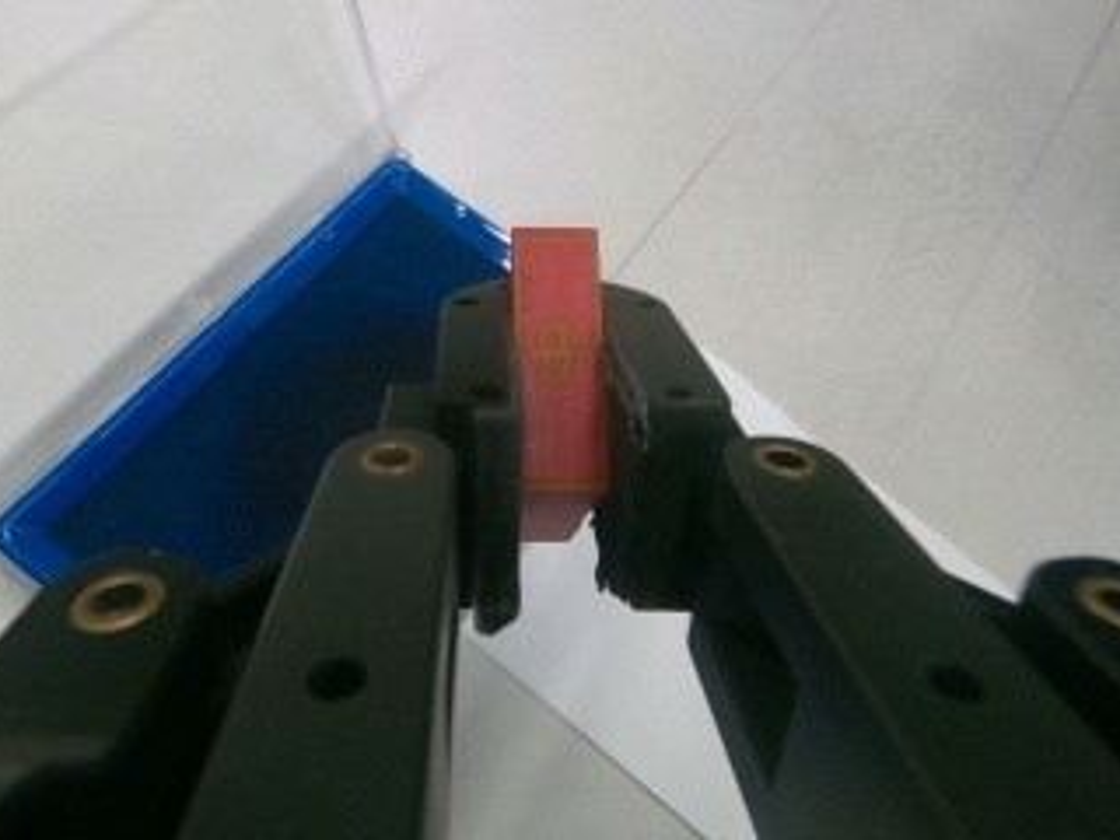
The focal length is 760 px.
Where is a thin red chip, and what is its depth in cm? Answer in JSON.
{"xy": [558, 271], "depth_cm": 10.6}
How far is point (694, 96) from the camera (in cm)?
25.4
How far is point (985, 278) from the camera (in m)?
0.244
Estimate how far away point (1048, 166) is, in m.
0.271
